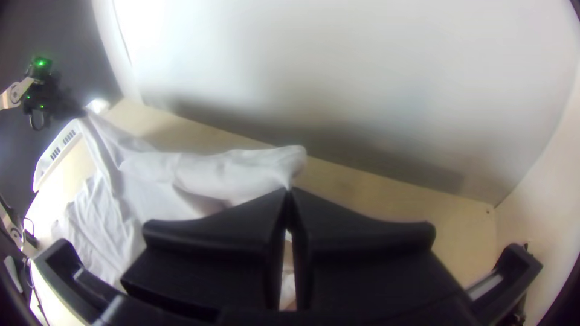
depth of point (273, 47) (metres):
0.48
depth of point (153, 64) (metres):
0.79
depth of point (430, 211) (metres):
0.26
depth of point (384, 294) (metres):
0.03
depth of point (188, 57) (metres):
0.64
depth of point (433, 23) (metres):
0.27
